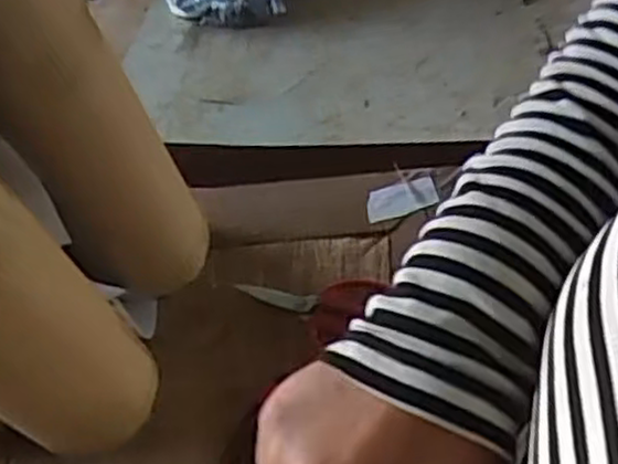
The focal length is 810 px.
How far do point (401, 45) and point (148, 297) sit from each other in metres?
0.747

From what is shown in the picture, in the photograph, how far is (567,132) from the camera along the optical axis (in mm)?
323

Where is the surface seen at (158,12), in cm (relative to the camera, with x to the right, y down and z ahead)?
(-28.0, -41.9, 159.2)

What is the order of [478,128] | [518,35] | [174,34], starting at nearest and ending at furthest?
[478,128] → [518,35] → [174,34]

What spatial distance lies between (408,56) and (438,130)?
201 millimetres

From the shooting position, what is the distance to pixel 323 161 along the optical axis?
1.188 m

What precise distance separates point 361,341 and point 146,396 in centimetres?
51.9

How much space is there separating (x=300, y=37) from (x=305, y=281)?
0.766 meters

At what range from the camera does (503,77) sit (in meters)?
1.336

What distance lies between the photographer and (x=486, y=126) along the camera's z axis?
1.251 m

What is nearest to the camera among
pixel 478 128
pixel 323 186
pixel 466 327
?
pixel 466 327

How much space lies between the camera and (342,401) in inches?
11.62

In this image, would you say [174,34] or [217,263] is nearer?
[217,263]

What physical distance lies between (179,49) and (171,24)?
4.7 centimetres

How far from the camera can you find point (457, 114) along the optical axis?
127.7 cm

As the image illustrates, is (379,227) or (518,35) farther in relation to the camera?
(518,35)

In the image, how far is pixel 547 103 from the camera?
0.339m

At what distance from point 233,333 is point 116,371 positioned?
0.136 m

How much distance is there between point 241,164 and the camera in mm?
1177

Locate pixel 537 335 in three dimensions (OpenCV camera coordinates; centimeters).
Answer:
(8.4, 3.8, 28.8)

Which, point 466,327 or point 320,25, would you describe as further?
point 320,25

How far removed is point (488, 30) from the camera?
4.711ft

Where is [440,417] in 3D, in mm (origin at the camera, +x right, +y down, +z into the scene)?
(47, 65, 282)
